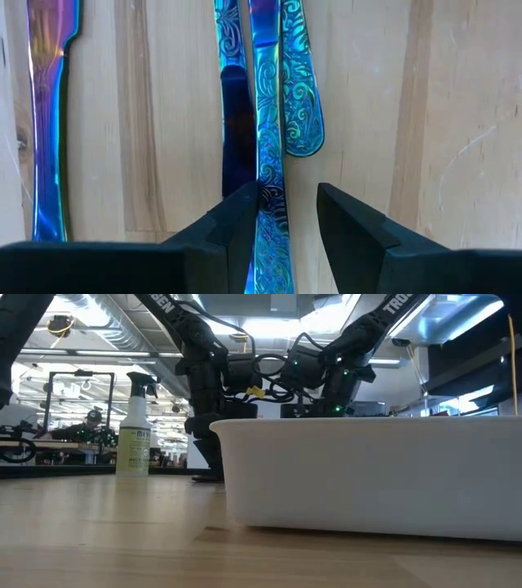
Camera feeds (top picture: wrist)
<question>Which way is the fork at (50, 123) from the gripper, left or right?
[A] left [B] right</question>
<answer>A</answer>
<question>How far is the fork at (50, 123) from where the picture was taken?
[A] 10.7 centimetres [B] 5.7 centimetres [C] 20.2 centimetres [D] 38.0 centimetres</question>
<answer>A</answer>
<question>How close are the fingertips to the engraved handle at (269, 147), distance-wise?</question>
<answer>2.2 centimetres</answer>
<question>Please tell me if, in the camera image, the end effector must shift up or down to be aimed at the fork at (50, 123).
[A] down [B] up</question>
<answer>B</answer>
